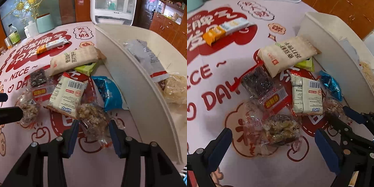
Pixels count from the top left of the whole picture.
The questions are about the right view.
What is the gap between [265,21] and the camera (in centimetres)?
25.8

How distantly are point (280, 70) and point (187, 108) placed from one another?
0.572 feet

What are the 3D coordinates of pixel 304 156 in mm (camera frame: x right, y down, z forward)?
(43, 106, 154)

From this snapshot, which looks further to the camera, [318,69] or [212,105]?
[318,69]

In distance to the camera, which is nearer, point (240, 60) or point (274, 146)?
point (274, 146)

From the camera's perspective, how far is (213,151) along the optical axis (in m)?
0.062

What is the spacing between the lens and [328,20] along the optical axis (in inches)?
10.94

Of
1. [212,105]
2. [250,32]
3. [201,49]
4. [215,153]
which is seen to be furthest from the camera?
[250,32]

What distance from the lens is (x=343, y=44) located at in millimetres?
187

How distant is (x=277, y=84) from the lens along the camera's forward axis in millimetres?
179

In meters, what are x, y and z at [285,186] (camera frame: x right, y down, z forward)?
(0.013, 0.155, 0.124)

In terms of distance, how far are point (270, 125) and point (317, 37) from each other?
202 millimetres

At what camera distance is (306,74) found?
0.713 feet

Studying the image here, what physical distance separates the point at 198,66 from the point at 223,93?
84 mm

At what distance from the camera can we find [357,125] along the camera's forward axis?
223mm

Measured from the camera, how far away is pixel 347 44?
18.6 centimetres

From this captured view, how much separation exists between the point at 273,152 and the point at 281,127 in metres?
0.049
